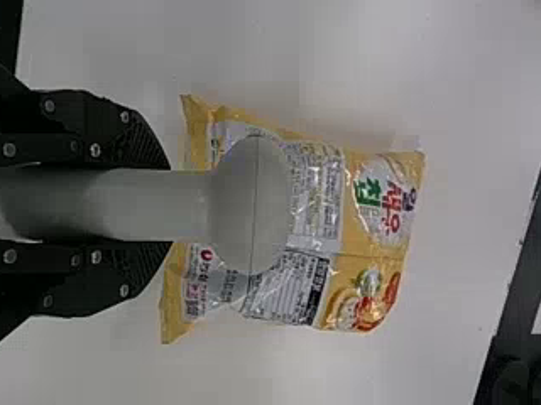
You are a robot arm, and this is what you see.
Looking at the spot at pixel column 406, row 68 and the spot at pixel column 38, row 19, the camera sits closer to the spot at pixel column 38, row 19.
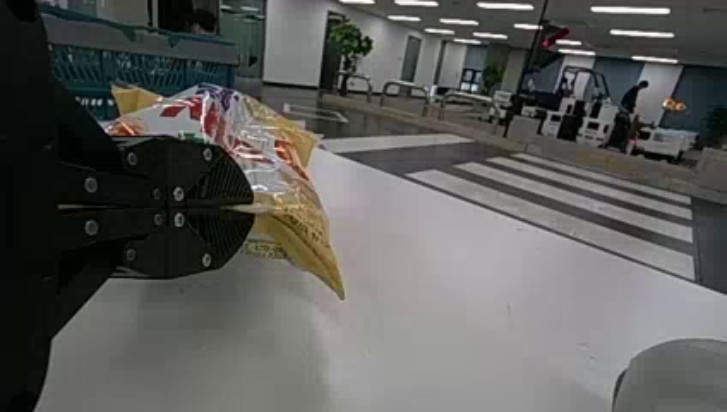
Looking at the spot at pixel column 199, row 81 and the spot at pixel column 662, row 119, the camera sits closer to the spot at pixel column 199, row 81.
